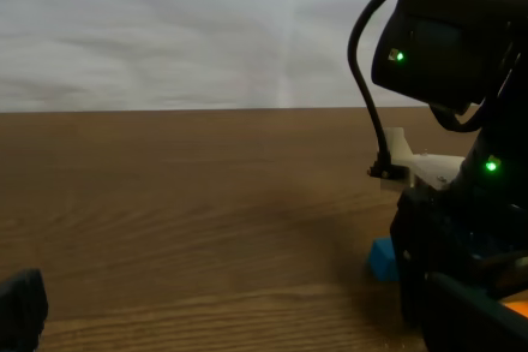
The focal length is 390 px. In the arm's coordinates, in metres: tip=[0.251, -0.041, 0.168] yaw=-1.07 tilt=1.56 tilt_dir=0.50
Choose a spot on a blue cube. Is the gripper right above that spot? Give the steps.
Blue cube: at (383, 260)
Spot straight below the gripper: below the image
Gap right in the image: about 0.137 m
Gap up in the image: about 0.200 m
Image right, in the arm's axes = (cos(yaw), sin(yaw)) = (cos(-1.07), sin(-1.07)) = (0.480, -0.877)
Image up, in the arm's axes = (-sin(yaw), cos(yaw)) = (0.877, 0.480)
Move = gap right * image right + gap up * image up = 0.137 * (0.480, -0.877) + 0.200 * (0.877, 0.480) = (0.241, -0.024) m
Target = tip + move = (0.251, -0.041) + (0.241, -0.024) = (0.492, -0.065) m
Length of the move = sqrt(0.241^2 + (-0.024)^2) = 0.242 m
Lined up (within 0.02 m)? 0.242 >= 0.02, so no
